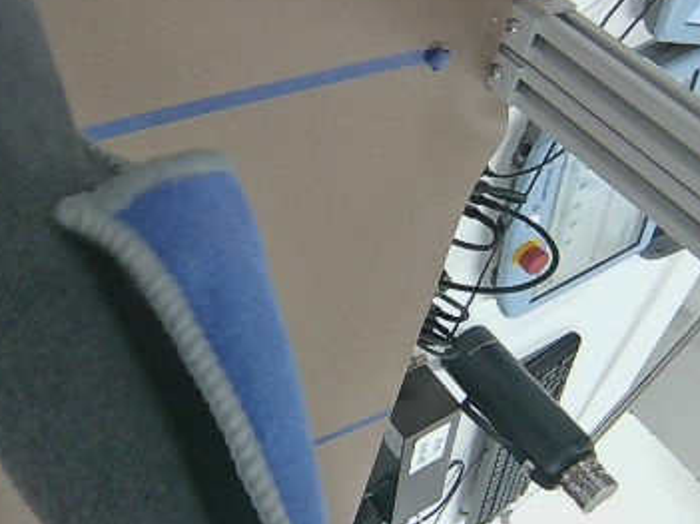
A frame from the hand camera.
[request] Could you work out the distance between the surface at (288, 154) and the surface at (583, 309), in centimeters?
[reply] 80.7 centimeters
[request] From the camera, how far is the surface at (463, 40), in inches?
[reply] 22.2 inches
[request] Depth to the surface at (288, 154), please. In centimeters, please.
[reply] 54.3 centimeters
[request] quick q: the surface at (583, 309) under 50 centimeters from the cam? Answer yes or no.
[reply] no
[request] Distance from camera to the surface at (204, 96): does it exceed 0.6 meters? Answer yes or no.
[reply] no
